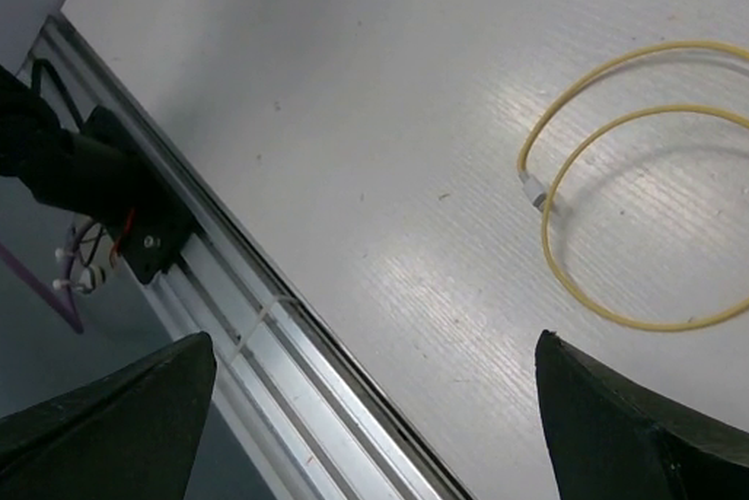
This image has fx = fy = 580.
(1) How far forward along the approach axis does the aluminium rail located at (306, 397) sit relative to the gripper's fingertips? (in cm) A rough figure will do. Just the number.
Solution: 9
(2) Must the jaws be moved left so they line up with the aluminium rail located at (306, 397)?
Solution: yes
